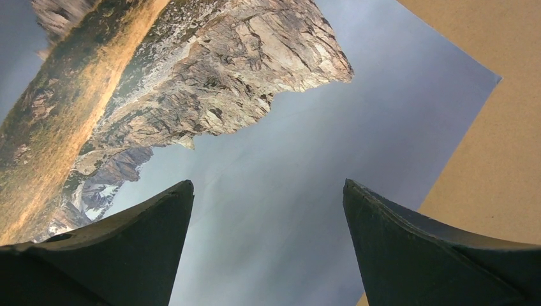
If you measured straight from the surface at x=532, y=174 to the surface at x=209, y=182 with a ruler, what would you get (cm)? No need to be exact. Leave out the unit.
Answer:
24
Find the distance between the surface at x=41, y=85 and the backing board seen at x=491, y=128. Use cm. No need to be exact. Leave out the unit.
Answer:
31
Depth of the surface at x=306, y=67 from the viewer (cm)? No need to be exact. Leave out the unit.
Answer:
19
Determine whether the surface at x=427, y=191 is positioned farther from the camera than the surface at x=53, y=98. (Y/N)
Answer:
Y
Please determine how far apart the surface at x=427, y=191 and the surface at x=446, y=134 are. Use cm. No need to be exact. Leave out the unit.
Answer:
5
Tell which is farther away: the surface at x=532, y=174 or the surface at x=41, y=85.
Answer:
surface at x=532, y=174
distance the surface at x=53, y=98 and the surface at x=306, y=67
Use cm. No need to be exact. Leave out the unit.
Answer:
16
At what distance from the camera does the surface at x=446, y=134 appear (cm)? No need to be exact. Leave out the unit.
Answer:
20
